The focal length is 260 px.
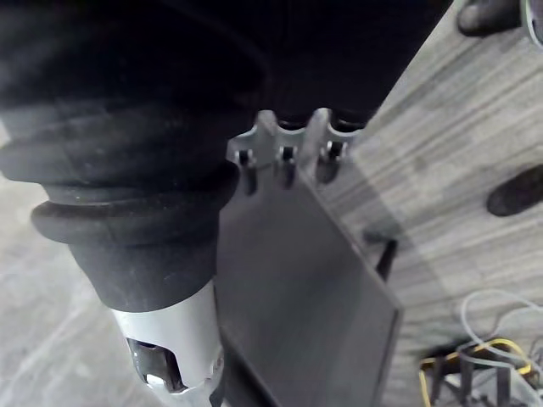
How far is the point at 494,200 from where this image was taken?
1.713ft

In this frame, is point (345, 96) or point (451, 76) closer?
point (345, 96)

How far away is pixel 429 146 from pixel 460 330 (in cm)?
52.8

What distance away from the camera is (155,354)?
6.9 centimetres

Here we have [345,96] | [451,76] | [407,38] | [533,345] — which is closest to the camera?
[407,38]

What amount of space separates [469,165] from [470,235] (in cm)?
17.1

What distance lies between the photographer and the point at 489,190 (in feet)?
1.771

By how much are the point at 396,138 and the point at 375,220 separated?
22.6 cm

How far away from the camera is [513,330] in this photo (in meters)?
0.633

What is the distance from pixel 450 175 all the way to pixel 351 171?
21.5 centimetres

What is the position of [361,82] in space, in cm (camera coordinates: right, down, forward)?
(3.2, -4.3, 8.3)

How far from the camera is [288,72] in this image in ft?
0.235

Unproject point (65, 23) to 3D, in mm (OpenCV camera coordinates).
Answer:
(-26, -25, 33)

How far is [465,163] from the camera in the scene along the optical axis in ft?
1.775

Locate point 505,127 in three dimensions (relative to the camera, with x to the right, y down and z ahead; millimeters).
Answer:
(463, -167, 481)

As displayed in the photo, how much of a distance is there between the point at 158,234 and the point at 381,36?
0.240 feet

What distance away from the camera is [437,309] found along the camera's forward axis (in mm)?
720

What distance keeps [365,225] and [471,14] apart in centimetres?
48.8

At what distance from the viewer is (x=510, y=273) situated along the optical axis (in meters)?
0.587

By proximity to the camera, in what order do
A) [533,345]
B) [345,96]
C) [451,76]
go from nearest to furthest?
[345,96] < [451,76] < [533,345]

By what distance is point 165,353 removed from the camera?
7.0 centimetres

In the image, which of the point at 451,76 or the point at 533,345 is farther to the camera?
the point at 533,345

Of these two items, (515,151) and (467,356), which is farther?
(467,356)
